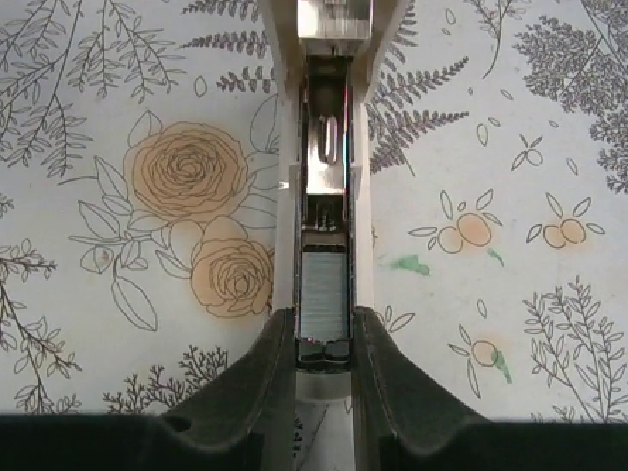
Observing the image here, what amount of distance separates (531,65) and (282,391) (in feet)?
0.62

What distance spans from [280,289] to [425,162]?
75 mm

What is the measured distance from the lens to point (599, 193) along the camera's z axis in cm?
20.0

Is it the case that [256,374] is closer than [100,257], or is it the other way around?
[256,374]

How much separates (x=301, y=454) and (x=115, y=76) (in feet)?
0.47

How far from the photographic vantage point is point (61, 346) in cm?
15.9

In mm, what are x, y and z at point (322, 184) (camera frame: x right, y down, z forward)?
(2, -14, 151)

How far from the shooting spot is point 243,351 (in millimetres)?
163

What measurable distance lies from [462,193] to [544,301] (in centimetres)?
4.6

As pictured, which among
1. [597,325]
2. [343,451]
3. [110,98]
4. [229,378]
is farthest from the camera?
[110,98]

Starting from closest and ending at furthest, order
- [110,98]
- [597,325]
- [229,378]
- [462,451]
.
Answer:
[462,451], [229,378], [597,325], [110,98]

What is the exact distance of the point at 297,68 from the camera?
144mm

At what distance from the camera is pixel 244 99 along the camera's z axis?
0.665 ft

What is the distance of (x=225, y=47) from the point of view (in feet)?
0.70

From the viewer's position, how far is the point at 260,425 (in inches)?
2.85

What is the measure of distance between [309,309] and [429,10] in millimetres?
154

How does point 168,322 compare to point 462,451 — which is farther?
point 168,322

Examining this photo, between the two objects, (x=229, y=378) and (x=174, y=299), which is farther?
(x=174, y=299)

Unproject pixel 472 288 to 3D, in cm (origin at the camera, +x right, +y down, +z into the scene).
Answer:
(5.1, 1.7, 17.9)

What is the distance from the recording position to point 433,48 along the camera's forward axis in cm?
22.3

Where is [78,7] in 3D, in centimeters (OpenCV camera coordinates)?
(-8.9, -8.6, 21.4)

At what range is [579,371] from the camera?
17.0cm

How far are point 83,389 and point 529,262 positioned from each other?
144 millimetres
